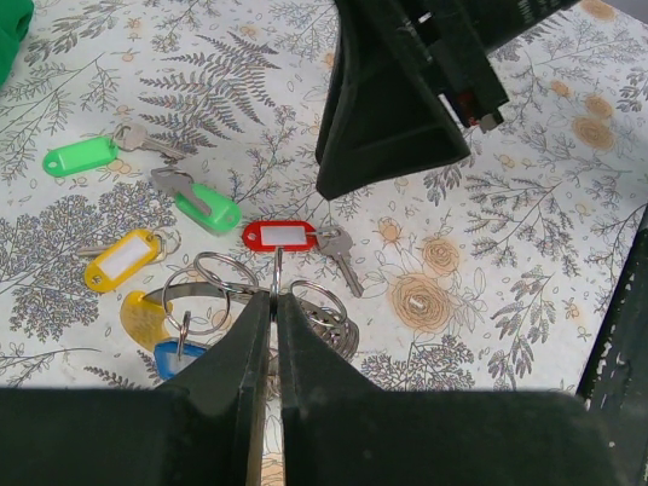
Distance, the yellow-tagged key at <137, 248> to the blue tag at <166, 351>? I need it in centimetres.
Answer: It's about 6.8 centimetres.
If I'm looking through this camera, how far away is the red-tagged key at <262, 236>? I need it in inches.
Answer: About 12.0 inches.
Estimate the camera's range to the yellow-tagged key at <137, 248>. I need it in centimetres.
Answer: 28.2 centimetres from the camera.
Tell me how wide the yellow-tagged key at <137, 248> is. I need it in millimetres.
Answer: I'd put it at 21 millimetres.
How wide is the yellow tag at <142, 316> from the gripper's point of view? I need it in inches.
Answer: It's about 1.3 inches across.
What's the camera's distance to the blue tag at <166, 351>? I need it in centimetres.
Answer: Approximately 25.1 centimetres.
